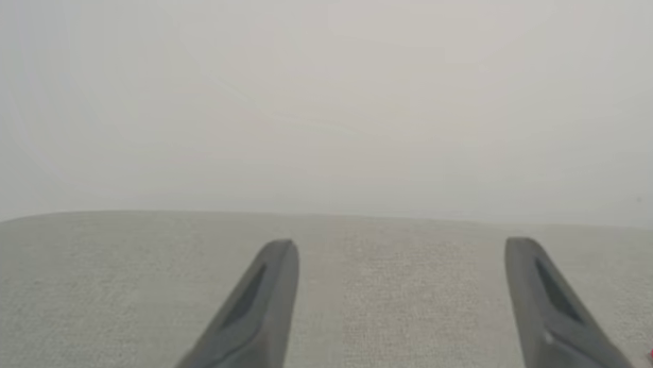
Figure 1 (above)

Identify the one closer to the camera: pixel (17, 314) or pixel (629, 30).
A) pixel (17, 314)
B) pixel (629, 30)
A) pixel (17, 314)
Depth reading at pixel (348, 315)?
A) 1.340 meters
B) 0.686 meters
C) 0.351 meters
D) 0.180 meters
C) 0.351 meters
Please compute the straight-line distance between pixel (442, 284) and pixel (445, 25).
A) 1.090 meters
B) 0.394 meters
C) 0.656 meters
B) 0.394 meters
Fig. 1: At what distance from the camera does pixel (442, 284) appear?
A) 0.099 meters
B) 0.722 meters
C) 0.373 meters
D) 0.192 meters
C) 0.373 meters
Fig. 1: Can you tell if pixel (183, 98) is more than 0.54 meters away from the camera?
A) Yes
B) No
A) Yes
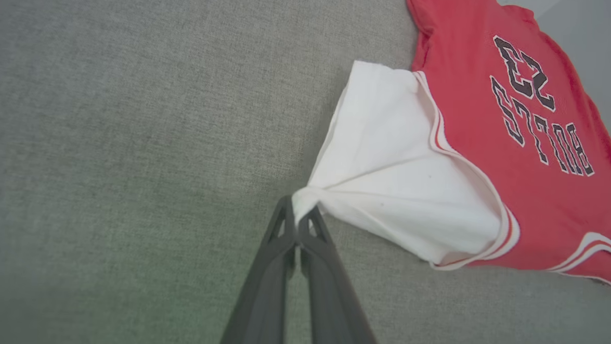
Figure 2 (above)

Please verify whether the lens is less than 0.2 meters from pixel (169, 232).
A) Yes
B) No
A) Yes
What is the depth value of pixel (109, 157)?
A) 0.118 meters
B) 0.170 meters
A) 0.118 meters
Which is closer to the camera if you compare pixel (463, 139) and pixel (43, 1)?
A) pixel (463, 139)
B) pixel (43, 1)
B) pixel (43, 1)
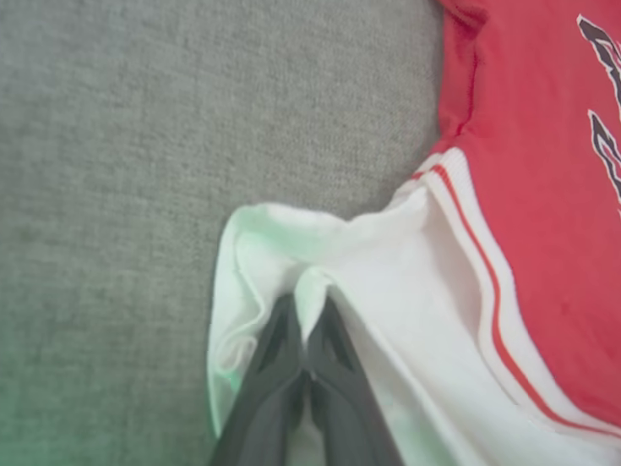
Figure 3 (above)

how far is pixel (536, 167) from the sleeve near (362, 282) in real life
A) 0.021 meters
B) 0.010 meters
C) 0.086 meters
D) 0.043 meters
C) 0.086 meters
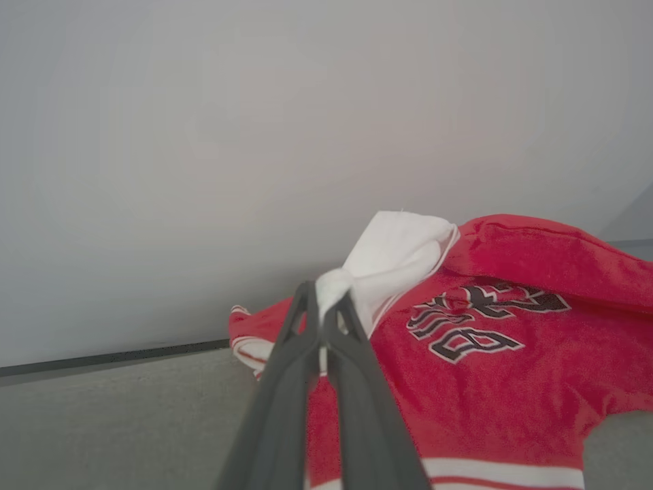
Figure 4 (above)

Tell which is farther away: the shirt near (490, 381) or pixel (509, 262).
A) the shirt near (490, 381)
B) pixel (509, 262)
B) pixel (509, 262)
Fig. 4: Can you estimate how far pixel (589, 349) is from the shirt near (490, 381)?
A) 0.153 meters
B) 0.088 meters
B) 0.088 meters
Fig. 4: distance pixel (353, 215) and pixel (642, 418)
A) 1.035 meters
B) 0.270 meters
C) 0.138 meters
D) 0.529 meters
B) 0.270 meters
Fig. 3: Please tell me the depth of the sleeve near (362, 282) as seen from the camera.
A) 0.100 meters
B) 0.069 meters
A) 0.100 meters
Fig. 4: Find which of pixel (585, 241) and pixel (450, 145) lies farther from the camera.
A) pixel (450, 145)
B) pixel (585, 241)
A) pixel (450, 145)
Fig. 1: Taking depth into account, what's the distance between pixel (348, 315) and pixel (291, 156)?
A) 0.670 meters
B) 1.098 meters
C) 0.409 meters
C) 0.409 meters
